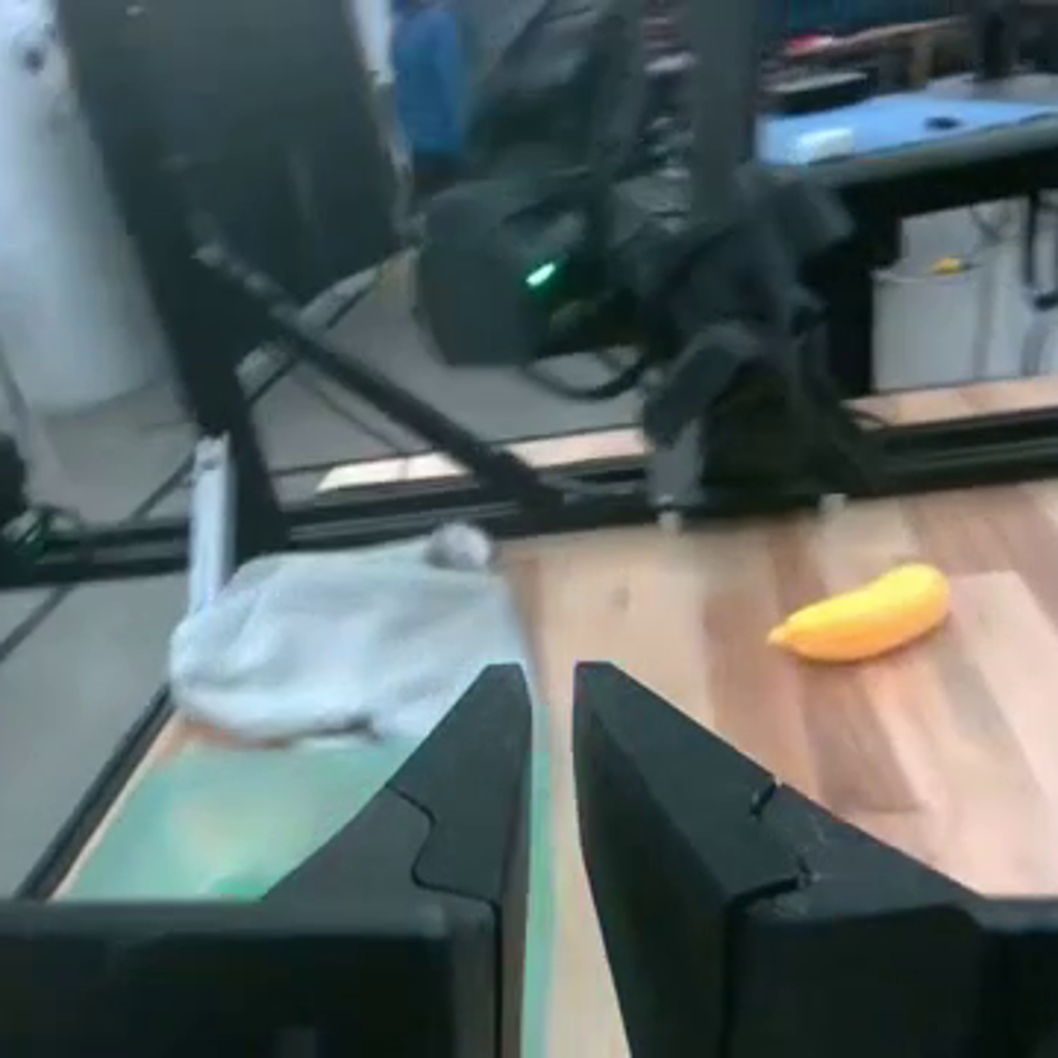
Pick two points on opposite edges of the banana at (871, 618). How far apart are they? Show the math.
Actual size ≈ 9.2 cm
Endpoints: (793, 652), (947, 586)
Size in pixels = sqrt((947 - 793)^2 + (652 - 586)^2) = 168 px
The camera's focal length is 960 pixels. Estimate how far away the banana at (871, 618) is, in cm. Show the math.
Distance from the camera = focal length * actual size / size in pixels = 960 * 9.2 / 168 = 52.6 cm
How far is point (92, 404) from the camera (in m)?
4.242
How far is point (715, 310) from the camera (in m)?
0.434
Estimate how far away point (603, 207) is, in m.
0.433
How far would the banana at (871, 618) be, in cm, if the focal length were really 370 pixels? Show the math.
Distance from the camera = focal length * actual size / size in pixels = 370 * 9.2 / 168 = 20.3 cm
